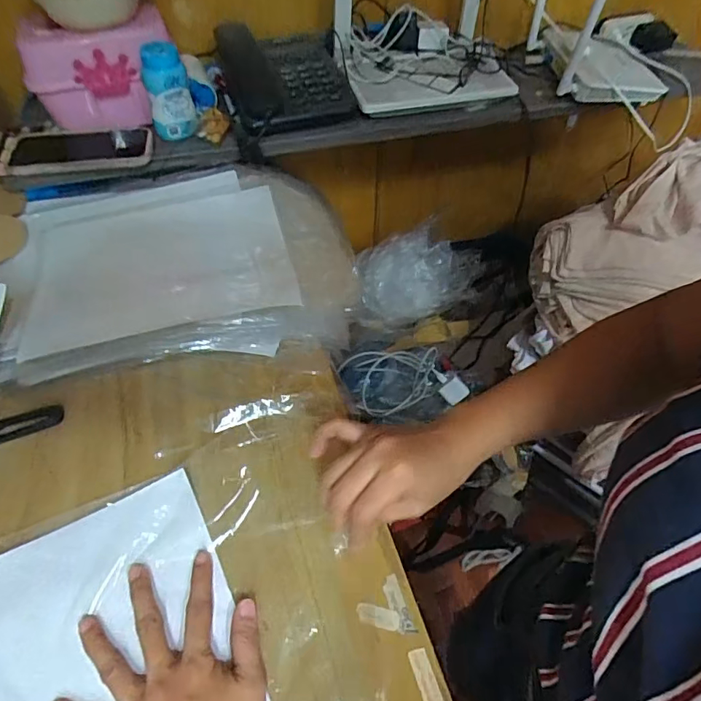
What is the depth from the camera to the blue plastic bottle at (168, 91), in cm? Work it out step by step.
Edge pixels: (155, 41), (180, 140)
True size across the line of sight ≈ 12.3 cm
Apparent size = √((180 − 155)² + (140 − 41)²) = 102 px
Focal length ≈ 490 px
Depth = focal length × true size ÷ apparent size = 490 × 12.3 ÷ 102 = 59.1 cm
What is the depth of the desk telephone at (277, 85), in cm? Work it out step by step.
Edge pixels: (223, 78), (346, 79)
True size across the line of sight ≈ 16.3 cm
Apparent size = √((346 − 223)² + (79 − 78)²) = 123 px
Depth = focal length × true size ÷ apparent size = 490 × 16.3 ÷ 123 = 64.9 cm
